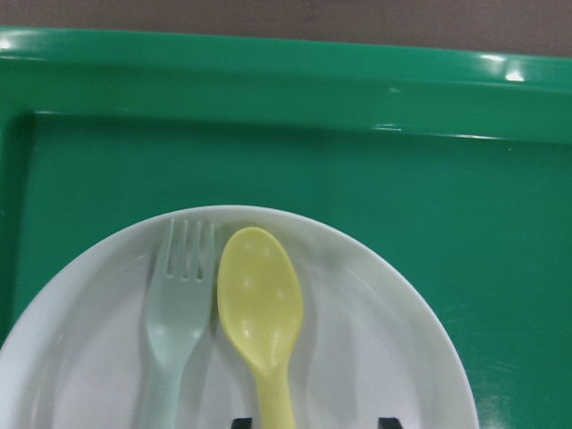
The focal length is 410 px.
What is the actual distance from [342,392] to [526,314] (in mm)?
87

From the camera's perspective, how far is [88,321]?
0.563 ft

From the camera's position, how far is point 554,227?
7.23 inches

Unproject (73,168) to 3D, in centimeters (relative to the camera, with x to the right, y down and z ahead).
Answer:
(-9.4, -2.1, 18.4)

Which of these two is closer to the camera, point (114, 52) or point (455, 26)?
point (114, 52)

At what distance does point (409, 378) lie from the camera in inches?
6.72

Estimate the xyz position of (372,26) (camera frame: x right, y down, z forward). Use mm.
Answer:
(40, -89, 194)

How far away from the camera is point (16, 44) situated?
156 mm

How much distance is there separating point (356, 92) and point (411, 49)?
25 mm

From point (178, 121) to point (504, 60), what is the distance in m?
0.135

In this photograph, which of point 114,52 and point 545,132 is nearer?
point 114,52

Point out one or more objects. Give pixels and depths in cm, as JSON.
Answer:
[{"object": "yellow spoon", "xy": [261, 305], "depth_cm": 16.5}, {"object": "white plate", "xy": [375, 358], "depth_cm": 17.3}, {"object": "pale grey-green fork", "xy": [180, 313], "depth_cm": 16.6}]

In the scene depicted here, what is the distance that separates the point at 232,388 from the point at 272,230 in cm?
6.8

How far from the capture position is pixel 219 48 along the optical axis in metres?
0.156

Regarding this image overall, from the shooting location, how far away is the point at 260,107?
0.176m

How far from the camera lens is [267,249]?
16.6 centimetres

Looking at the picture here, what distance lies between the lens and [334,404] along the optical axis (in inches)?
6.73

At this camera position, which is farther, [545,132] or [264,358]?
[545,132]
